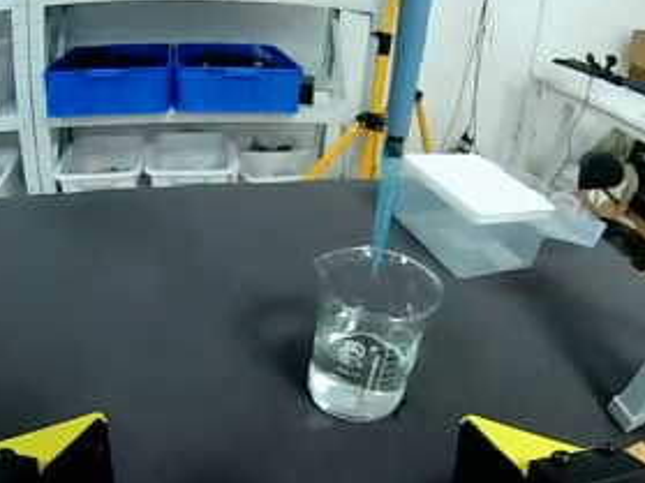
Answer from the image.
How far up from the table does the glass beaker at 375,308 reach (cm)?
Its top is 8.0 cm up.
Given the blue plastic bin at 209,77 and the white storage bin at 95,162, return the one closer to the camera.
The blue plastic bin is closer.
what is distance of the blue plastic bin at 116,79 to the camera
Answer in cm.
139.8 cm, roughly.
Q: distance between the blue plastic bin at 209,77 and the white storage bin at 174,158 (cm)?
45.0 cm
